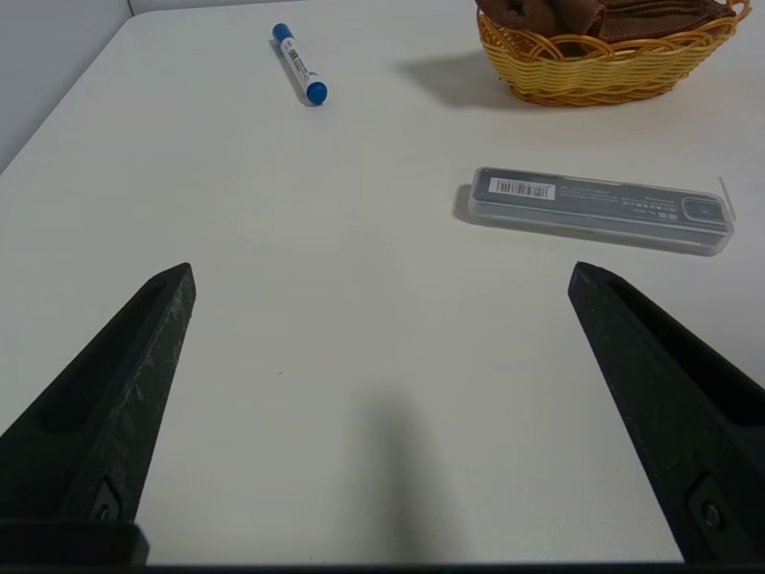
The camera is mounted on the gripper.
[INFO] the case tip-to-tip length: 0.129 metres
[INFO] which nearer the basket or the case: the case
[INFO] more remote of the counter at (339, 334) and the pen: the pen
